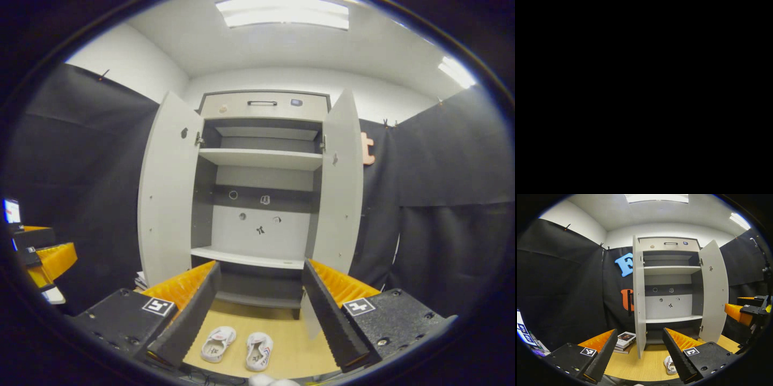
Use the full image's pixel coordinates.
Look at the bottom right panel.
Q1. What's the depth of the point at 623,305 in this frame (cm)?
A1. 102.9cm

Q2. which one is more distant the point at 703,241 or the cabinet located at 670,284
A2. the point at 703,241

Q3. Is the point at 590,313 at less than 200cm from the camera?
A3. yes

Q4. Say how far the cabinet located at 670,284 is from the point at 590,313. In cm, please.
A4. 87.0cm

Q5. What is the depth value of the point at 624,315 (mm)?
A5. 1018mm

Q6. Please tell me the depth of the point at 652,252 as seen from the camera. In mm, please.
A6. 692mm

